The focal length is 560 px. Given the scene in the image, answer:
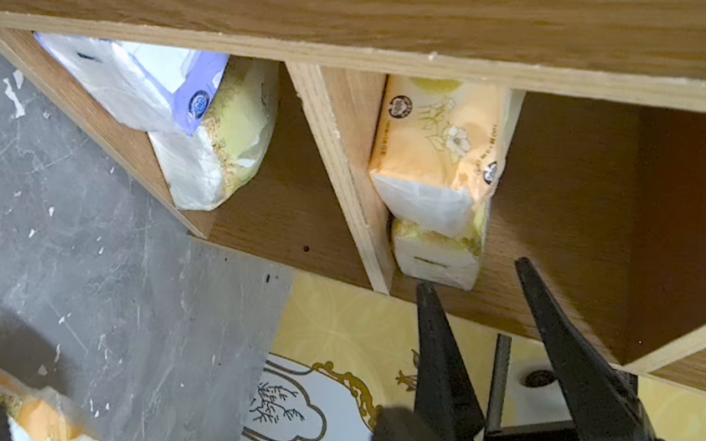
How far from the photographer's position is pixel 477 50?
156 mm

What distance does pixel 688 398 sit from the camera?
0.851 m

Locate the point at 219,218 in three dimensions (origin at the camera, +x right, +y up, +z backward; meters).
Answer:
(-0.117, 0.000, -0.493)

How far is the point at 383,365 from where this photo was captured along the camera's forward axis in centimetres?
87.2

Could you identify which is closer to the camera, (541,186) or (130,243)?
(130,243)

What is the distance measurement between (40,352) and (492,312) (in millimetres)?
307

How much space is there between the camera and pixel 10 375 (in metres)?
0.300

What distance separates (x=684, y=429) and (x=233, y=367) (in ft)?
1.720

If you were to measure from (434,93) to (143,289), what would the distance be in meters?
0.272

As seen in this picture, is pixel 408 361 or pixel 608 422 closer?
pixel 608 422

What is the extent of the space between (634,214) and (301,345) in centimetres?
53.0

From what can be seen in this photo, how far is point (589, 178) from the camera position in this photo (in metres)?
0.477

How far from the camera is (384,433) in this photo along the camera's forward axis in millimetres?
99

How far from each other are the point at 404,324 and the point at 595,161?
0.467m

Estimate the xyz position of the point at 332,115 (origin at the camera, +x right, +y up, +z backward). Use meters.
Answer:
(-0.008, 0.036, -0.209)

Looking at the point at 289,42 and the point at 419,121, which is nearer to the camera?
the point at 289,42

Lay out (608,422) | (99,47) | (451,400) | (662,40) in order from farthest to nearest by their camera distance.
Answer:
1. (451,400)
2. (608,422)
3. (99,47)
4. (662,40)

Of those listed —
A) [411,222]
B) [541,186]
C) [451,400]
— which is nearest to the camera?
[451,400]

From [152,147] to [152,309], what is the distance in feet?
0.491

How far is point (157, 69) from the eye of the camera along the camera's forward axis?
0.806 feet

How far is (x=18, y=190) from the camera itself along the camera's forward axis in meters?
0.273

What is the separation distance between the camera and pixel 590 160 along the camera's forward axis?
48.2cm

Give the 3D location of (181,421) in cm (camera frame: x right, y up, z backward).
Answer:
(-16.9, -18.3, -55.9)
